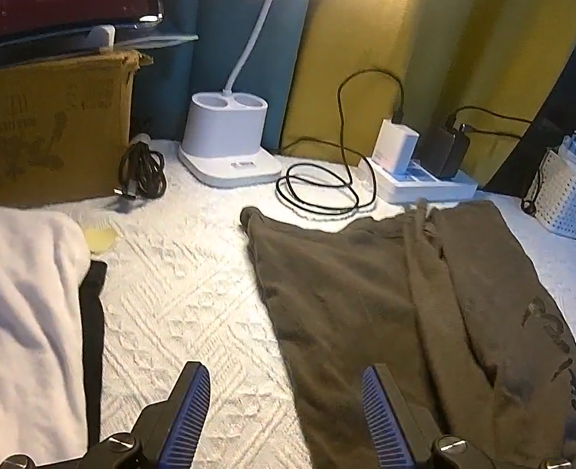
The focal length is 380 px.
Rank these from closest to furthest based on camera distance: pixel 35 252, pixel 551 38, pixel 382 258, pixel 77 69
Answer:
pixel 35 252, pixel 77 69, pixel 382 258, pixel 551 38

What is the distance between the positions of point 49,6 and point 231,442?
347mm

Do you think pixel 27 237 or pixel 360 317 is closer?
pixel 27 237

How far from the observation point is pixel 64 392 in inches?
5.81

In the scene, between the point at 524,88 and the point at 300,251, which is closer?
the point at 300,251

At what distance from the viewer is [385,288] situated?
27.6 centimetres

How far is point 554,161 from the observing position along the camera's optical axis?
0.489m

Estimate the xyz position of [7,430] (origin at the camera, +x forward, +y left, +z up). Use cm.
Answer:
(11.8, 13.0, -8.5)

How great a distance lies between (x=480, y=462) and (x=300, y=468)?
131mm

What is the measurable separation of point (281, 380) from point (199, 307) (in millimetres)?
74

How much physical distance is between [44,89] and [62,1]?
0.085 m

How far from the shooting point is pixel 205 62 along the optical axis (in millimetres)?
379

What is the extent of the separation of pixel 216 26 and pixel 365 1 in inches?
6.27

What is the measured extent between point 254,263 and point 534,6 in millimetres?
480

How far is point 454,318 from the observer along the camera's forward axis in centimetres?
26.4

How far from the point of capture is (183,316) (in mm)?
232

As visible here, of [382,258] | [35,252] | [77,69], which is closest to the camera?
[35,252]

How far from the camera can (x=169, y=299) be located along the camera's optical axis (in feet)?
0.788

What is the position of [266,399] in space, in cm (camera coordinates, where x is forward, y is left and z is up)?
(19.7, 1.2, -9.3)

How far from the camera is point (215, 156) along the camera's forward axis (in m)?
0.399

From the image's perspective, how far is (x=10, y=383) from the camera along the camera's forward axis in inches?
5.45

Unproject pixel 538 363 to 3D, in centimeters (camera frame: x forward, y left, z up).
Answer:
(24.5, -20.8, -10.0)

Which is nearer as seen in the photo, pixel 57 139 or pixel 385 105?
pixel 57 139
